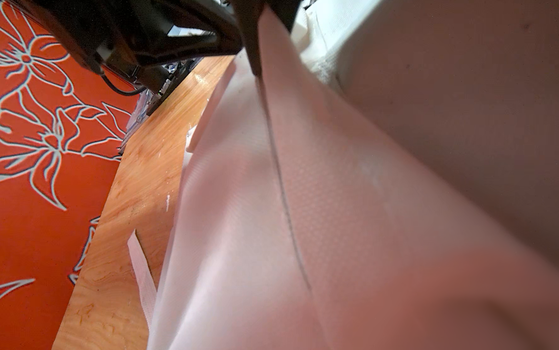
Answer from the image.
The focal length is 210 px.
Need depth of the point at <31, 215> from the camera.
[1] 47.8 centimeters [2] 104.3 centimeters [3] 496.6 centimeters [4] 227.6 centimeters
1

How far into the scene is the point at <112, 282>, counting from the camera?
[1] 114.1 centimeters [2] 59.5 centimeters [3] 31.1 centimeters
3

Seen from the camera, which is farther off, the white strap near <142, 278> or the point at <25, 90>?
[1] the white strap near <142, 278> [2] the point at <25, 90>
2

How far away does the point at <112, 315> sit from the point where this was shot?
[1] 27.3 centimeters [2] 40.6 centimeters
1

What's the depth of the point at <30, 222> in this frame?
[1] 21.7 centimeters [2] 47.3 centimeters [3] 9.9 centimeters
2

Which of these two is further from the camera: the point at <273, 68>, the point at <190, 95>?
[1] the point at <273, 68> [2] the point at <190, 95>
2

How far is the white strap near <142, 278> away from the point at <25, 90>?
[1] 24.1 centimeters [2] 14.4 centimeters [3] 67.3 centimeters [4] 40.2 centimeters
3

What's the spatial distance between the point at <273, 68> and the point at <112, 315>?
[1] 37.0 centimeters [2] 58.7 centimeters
1

